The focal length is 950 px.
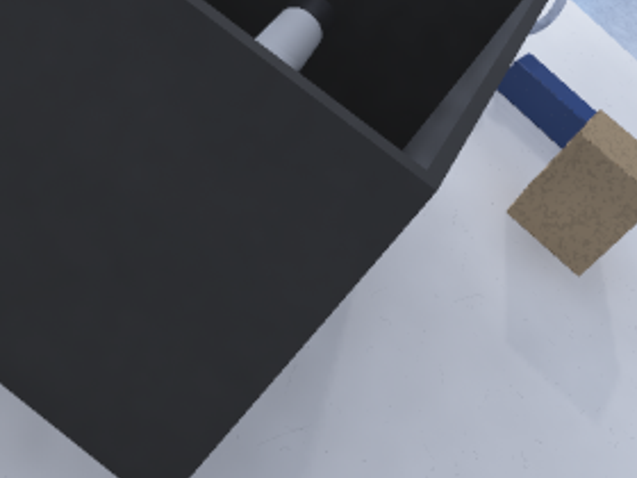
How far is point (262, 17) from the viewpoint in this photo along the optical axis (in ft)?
2.021

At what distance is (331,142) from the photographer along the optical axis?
293 mm

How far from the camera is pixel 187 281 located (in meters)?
0.348

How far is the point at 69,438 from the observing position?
16.77 inches

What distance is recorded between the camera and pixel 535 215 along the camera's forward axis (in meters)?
0.710

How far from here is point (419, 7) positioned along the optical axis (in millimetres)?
571

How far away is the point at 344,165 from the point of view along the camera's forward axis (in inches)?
11.64

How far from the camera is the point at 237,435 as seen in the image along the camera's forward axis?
47.2 centimetres

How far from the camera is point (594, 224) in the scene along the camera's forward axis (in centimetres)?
69.0
